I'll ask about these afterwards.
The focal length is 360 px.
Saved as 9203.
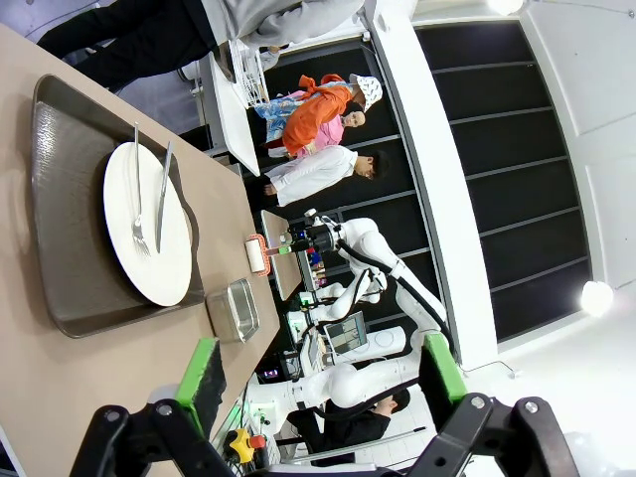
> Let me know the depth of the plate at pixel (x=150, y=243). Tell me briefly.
Estimated at 0.51 m.
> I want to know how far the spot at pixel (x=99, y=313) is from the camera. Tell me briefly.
About 0.36 m.
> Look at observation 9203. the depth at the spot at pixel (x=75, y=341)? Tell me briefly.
Estimated at 0.31 m.
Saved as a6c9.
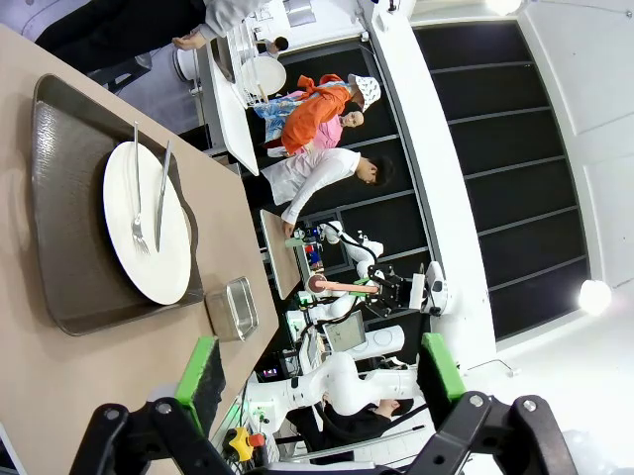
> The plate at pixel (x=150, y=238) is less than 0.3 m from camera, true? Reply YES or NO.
NO.
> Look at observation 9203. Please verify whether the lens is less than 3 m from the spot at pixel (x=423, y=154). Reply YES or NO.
NO.
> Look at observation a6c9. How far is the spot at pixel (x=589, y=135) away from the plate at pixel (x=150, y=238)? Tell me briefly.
Close to 5.38 m.
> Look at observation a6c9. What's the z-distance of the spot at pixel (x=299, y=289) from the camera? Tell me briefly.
Approximately 3.24 m.
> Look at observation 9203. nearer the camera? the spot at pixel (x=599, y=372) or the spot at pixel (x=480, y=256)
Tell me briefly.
Closer: the spot at pixel (x=599, y=372)
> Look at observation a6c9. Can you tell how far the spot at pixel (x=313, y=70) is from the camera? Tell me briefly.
Depth: 4.73 m.
